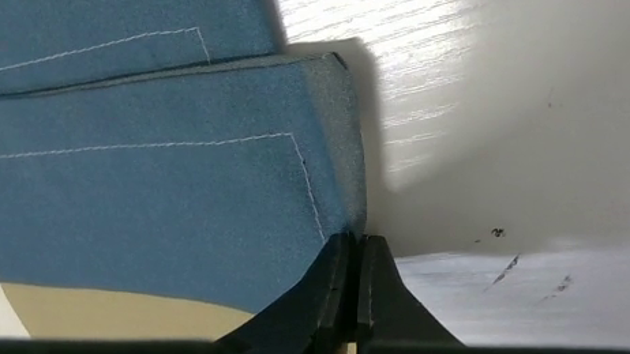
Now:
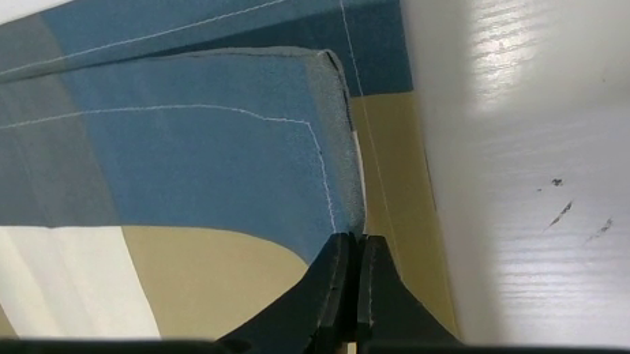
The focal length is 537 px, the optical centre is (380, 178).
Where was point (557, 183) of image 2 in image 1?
[498, 233]
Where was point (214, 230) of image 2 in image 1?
[103, 288]
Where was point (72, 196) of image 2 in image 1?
out of view
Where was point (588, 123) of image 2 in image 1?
[532, 160]
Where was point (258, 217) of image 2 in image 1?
[147, 275]
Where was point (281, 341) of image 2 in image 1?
on the gripper
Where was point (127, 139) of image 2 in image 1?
out of view
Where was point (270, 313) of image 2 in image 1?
on the gripper
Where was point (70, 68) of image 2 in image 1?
out of view
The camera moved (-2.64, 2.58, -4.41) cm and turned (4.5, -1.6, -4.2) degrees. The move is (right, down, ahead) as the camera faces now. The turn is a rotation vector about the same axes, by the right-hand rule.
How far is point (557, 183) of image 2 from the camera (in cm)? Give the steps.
In image 1: (498, 233)
Lens distortion: small
Corrected for the turn = (498, 233) rotated by (-4.5, 1.6, 4.2) degrees = (509, 286)
Shift in y = 286 - 183 = 103 px
Pixels from centre = 286 - 178 = 108 px
Depth = (focal length * move down - pixels from centre * move ahead) / shift = (537 * 2.58 - 108 * (-4.41)) / 103 = (1385.46 - (-476.28)) / 103 = 1861.74 / 103 = 18.1 cm
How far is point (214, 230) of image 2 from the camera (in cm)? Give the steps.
In image 1: (103, 288)
Lens distortion: small
Corrected for the turn = (103, 288) rotated by (-4.5, 1.6, 4.2) degrees = (108, 311)
Shift in x = 108 - 214 = -106 px
Pixels from centre = 108 - 380 = -272 px
Depth = (focal length * move right - pixels from centre * move ahead) / shift = (537 * (-2.64) - (-272) * (-4.41)) / (-106) = (-1417.68 - 1199.52) / (-106) = -2617.2 / (-106) = 24.7 cm
